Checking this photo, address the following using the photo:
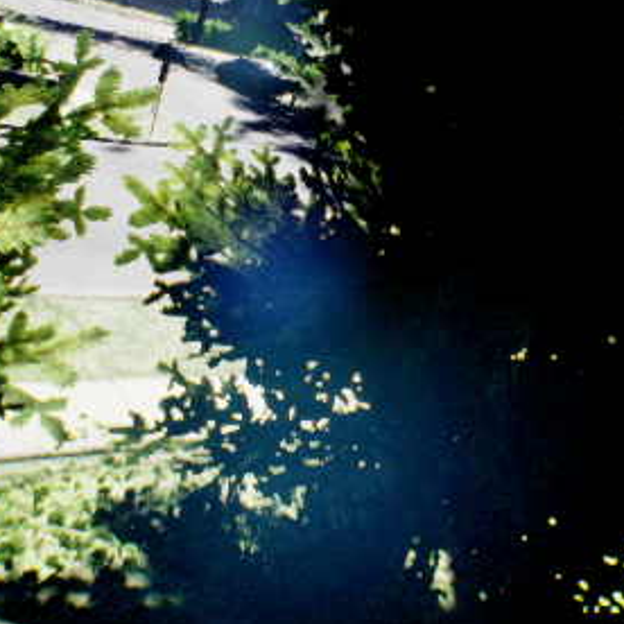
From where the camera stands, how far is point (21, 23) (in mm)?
35456

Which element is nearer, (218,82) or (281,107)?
(281,107)

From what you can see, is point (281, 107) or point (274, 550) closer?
point (274, 550)

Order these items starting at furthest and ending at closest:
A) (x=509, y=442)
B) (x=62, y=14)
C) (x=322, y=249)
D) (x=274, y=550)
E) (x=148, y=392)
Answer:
(x=62, y=14), (x=148, y=392), (x=274, y=550), (x=509, y=442), (x=322, y=249)

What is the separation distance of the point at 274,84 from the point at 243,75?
1.85 m

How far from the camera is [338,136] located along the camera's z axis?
547 cm

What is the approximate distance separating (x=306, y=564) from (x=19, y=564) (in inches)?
78.1

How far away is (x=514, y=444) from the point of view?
478cm

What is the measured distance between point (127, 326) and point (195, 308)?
3.80 meters

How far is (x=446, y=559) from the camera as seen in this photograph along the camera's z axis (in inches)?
283

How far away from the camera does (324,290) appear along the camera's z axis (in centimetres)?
392

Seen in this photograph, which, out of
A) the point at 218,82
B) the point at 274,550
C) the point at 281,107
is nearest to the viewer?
the point at 274,550

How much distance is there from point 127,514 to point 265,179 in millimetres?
2911

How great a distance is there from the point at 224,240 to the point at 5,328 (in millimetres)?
4017

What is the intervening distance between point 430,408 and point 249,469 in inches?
79.8

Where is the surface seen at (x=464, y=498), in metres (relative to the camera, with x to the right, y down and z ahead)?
(0.89, 1.05, 4.80)

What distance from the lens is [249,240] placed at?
576 centimetres

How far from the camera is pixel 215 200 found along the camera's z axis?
5.85 metres

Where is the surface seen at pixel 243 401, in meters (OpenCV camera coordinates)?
(-0.57, 0.65, 6.04)

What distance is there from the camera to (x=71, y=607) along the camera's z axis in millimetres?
4909

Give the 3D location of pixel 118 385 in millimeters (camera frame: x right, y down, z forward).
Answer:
(-2093, 723, 7965)

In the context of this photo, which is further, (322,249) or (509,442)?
(509,442)

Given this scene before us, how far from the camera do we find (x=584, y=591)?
4.30m
